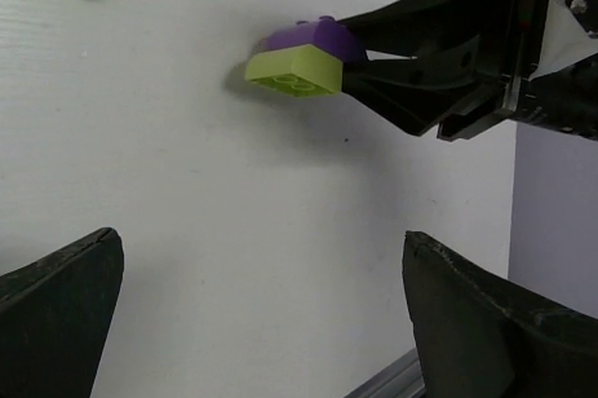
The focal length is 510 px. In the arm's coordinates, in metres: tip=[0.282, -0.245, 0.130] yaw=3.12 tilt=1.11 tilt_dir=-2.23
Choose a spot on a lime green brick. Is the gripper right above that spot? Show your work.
Lime green brick: pixel (301, 70)
Where the gripper would land: (67, 207)
Offset right in the picture ≈ 0.097 m
Offset up in the picture ≈ 0.065 m
Picture right, in the arm's axes = (cos(yaw), sin(yaw)) = (cos(3.12), sin(3.12)) = (-1.000, 0.022)
Picture up, in the arm's axes = (-sin(yaw), cos(yaw)) = (-0.022, -1.000)
Move = offset right * picture right + offset up * picture up = 0.097 * (-1.000, 0.022) + 0.065 * (-0.022, -1.000) = (-0.098, -0.063) m
Goal = tip + move = (0.282, -0.245) + (-0.098, -0.063) = (0.184, -0.308) m
Length of the move = sqrt((-0.098)^2 + (-0.063)^2) = 0.117 m
Lined up (within 0.02 m)? 0.117 >= 0.02, so no
